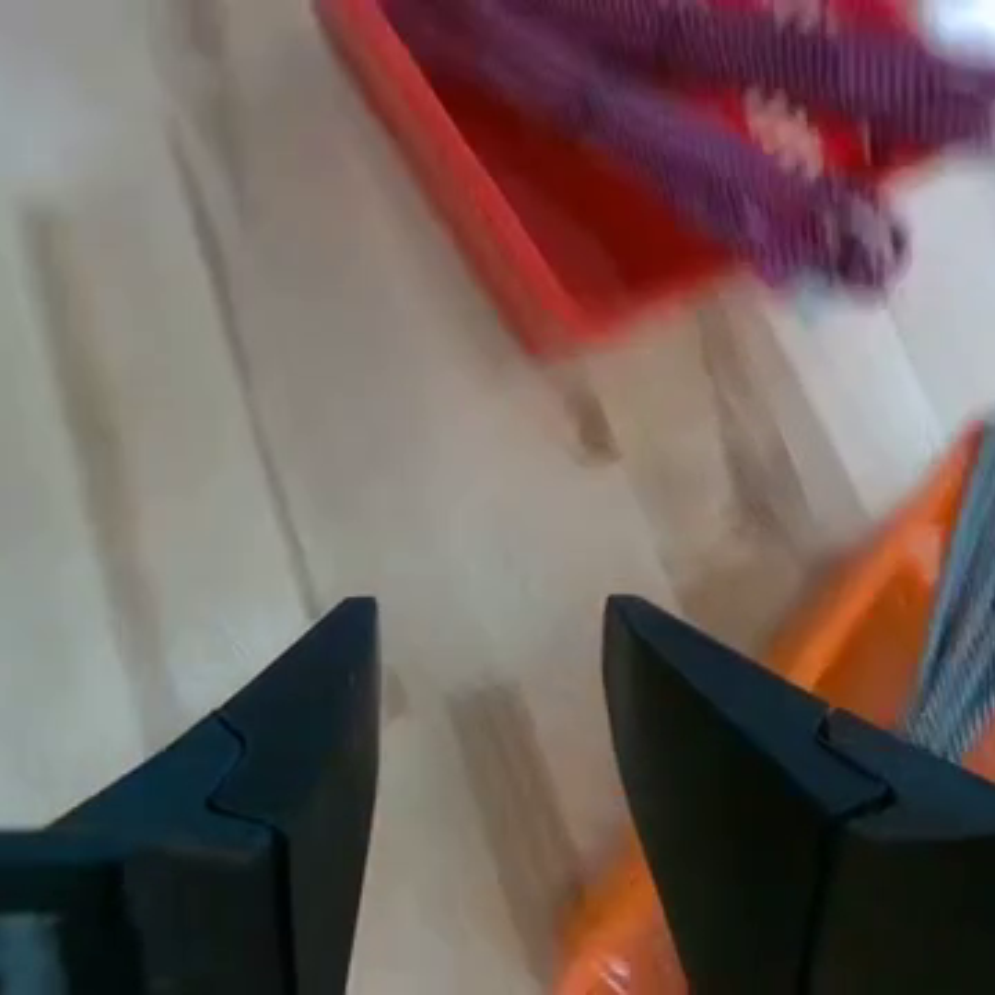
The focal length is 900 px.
### Looking at this image, if the gripper moves 30 centimetres forward, will the fingertips stop short of the red basket at pixel (581,250)? Reply YES or NO.
NO.

### How should the gripper move laterally to line up with the red basket at pixel (581,250): to the right or to the left?
Right.

### To decrease the distance from the red basket at pixel (581,250), which vertical direction in the image should the gripper take?
Up.

